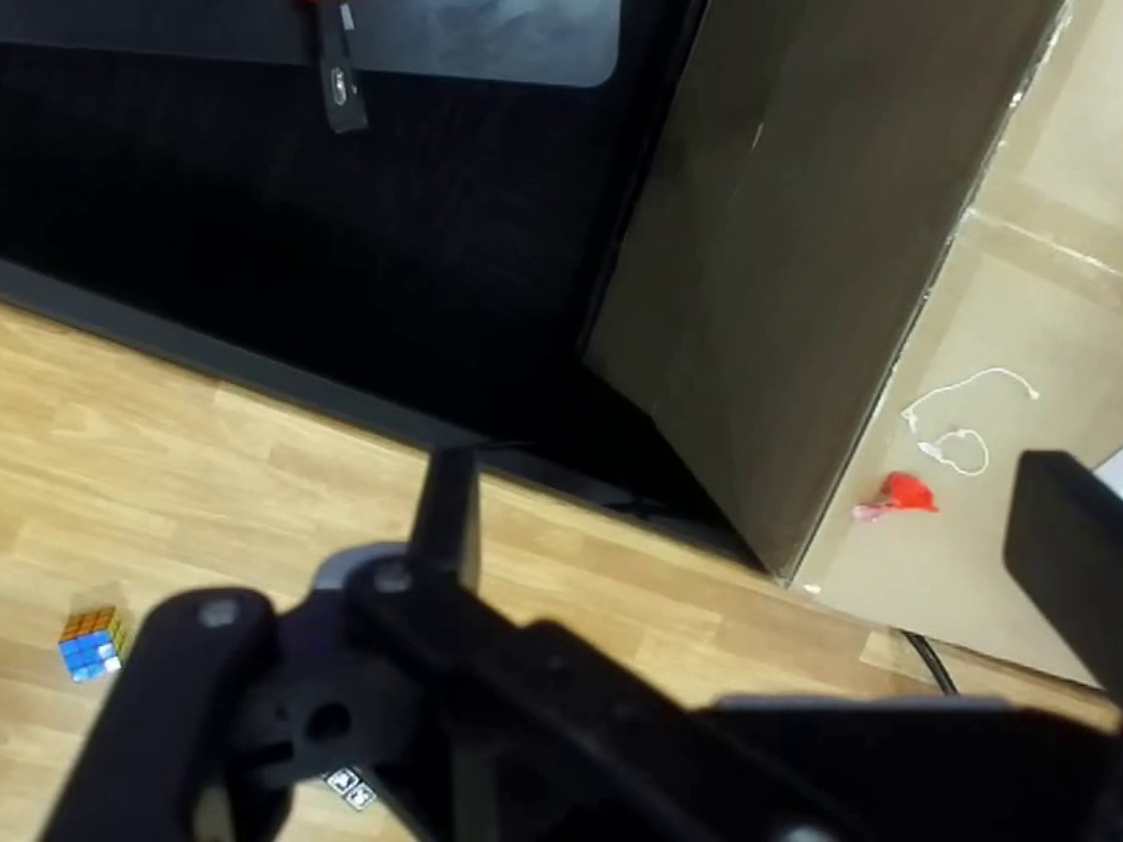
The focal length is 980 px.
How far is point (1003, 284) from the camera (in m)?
0.636
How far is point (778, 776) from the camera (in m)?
0.075
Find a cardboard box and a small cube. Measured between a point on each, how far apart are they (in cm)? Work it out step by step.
Cardboard box: pixel (989, 100), depth ≈ 62.0 cm
Small cube: pixel (95, 630), depth ≈ 60.5 cm
Gap in the image plane ≈ 65.1 cm
Depth gap = 62.0 - 60.5 = 1.5 cm
Total distance = √(gap in the image plane² + depth gap²) = √(65.1² + 1.5²) = 65.1 cm
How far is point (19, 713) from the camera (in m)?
0.631
